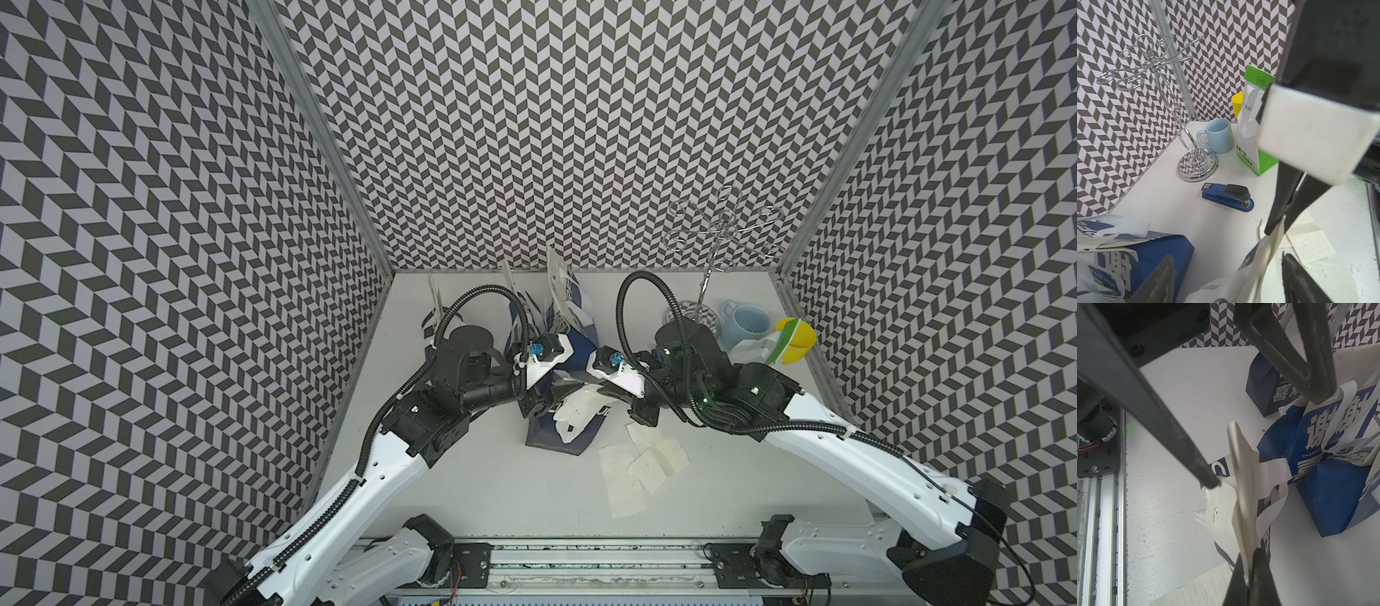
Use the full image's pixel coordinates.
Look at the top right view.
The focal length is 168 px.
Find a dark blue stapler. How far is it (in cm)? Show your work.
Location: (1228, 195)
Endpoints: (1203, 185), (1253, 202)
Size in the image = √((1253 − 1203)² + (202 − 185)²) = 53 px
Real size ≈ 14.7 cm
Depth = focal length × real size ÷ size in the image = 168 × 14.7 ÷ 53 = 46.6 cm
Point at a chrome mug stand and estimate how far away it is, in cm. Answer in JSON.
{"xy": [1196, 165], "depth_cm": 59.4}
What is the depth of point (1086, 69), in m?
0.47
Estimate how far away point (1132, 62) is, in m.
0.58
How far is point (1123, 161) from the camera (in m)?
0.60
